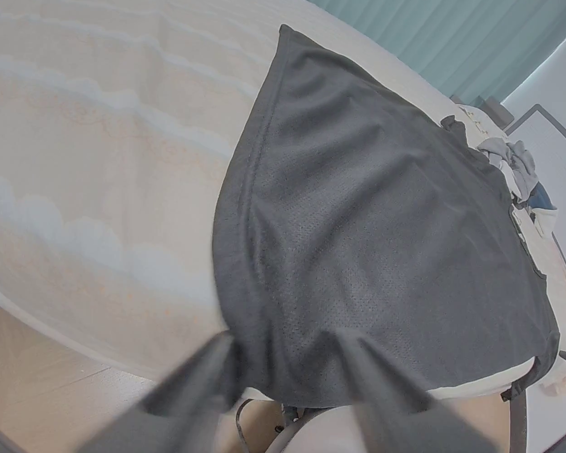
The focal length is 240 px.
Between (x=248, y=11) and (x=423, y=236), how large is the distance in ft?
1.38

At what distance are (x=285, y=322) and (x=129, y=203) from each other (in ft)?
0.28

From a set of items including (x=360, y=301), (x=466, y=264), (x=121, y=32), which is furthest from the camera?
(x=466, y=264)

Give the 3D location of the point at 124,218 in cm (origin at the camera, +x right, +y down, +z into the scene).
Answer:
(-6.5, -0.3, 8.6)

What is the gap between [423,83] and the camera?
0.85 m

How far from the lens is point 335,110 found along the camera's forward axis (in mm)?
197

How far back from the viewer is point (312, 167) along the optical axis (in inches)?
5.62

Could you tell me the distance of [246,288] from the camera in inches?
3.70

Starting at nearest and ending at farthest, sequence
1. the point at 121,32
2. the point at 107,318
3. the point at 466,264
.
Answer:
the point at 107,318
the point at 121,32
the point at 466,264

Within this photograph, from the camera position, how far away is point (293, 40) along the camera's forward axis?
26.6 cm

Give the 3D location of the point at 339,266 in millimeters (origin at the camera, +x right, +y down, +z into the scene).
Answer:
(29, 21, 120)

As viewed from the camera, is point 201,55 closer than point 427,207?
Yes

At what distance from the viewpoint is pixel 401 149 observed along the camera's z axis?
0.23 metres

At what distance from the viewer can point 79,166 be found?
0.08 metres

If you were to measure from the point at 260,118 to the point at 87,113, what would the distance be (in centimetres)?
10.3

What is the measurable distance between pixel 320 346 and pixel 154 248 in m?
0.09

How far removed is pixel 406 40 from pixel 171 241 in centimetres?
185.4

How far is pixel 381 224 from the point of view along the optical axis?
6.09 inches

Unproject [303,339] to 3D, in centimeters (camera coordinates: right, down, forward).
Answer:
(0.9, 5.2, 10.4)

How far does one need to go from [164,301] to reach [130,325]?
2.1 centimetres

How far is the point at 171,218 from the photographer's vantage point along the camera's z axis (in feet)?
0.31

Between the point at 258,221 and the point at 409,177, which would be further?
the point at 409,177

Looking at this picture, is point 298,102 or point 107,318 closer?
point 107,318
